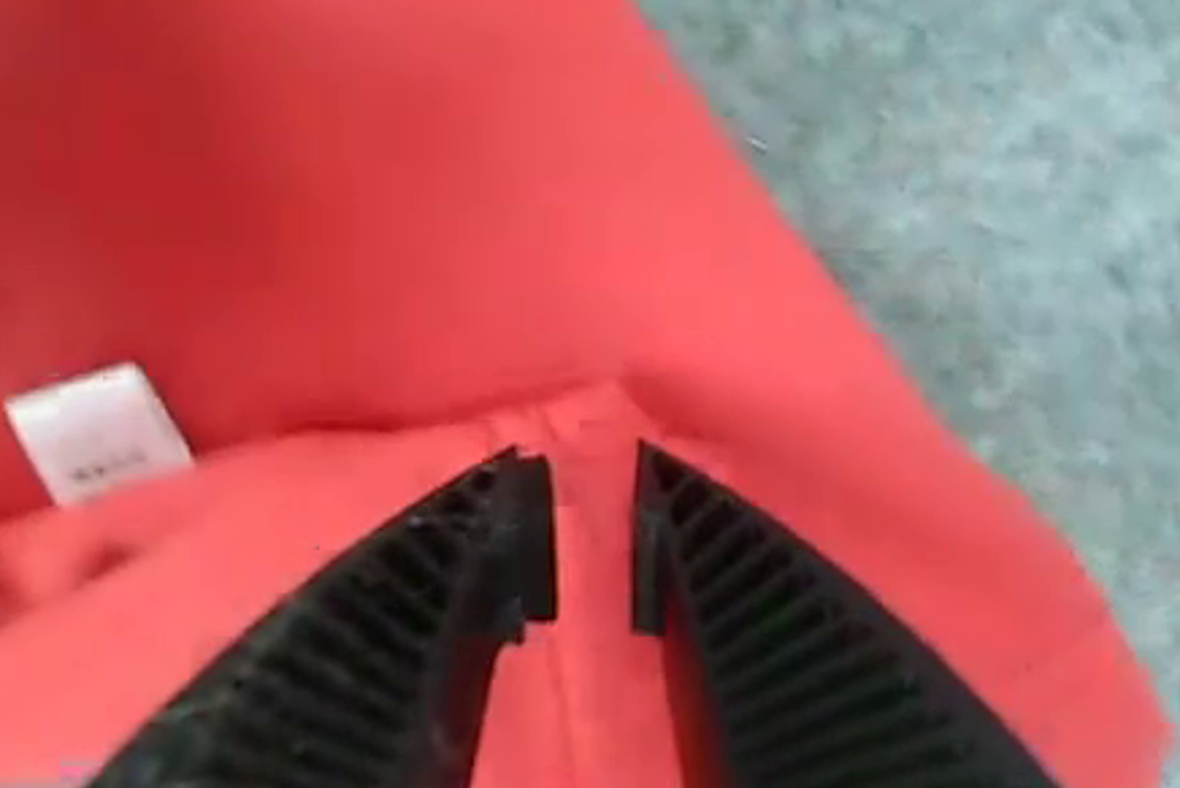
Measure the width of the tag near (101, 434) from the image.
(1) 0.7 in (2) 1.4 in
(1)
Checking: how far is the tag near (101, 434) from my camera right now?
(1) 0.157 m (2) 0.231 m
(1)
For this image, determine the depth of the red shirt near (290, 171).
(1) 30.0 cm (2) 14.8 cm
(2)
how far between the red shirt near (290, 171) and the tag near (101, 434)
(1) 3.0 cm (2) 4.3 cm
(2)
